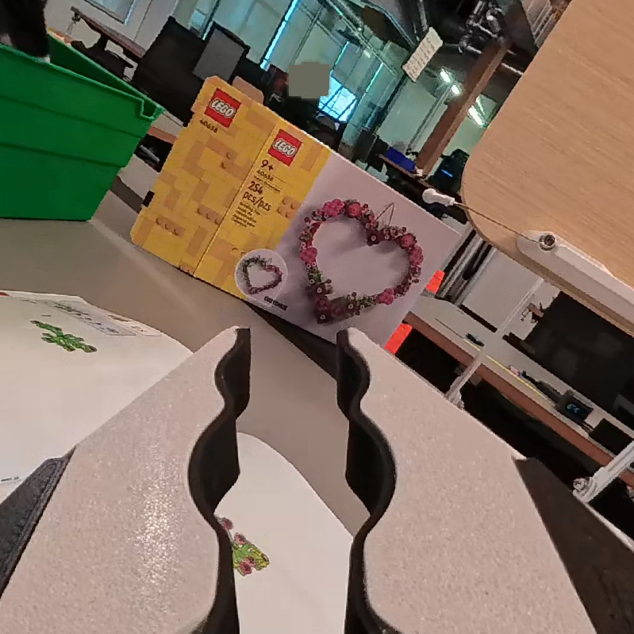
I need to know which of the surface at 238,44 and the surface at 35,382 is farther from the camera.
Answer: The surface at 238,44
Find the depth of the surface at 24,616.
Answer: 0.067 meters
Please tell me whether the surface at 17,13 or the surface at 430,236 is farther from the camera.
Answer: The surface at 430,236
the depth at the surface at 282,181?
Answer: 0.516 meters
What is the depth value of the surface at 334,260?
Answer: 0.553 meters
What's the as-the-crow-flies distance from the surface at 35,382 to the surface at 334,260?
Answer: 0.346 meters
